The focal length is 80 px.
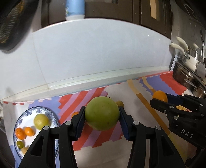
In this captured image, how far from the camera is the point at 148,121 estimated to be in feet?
0.630

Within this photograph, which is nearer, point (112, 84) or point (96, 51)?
point (96, 51)

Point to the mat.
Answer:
(113, 148)

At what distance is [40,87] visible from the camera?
22.9cm

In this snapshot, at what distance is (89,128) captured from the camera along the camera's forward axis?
0.185 m

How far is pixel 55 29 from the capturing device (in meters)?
0.141

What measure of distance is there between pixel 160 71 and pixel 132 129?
46.9 centimetres

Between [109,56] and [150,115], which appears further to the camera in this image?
[109,56]

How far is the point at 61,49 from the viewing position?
0.186 m

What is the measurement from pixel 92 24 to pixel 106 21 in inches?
1.73

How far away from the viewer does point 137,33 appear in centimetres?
21.8

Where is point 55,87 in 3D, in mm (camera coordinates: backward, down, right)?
(-246, -1, -164)

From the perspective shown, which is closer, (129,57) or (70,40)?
(70,40)

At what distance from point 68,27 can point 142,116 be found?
1.087 ft

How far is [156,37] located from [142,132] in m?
0.388

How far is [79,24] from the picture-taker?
15.8 centimetres

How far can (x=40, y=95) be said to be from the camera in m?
0.232

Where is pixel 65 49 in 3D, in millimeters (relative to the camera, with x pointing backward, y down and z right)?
(-191, -111, -105)
